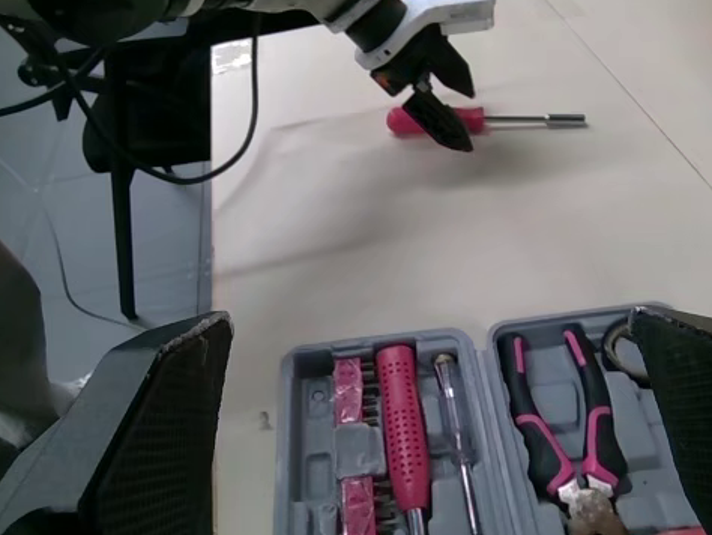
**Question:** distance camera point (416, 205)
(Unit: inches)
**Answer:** 18.6

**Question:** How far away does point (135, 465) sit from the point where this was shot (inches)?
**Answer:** 2.5

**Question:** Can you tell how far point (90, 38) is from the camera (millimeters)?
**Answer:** 312

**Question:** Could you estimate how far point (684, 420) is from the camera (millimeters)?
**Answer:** 84

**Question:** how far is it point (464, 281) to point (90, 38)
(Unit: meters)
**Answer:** 0.270

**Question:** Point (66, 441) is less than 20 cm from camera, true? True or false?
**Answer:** true

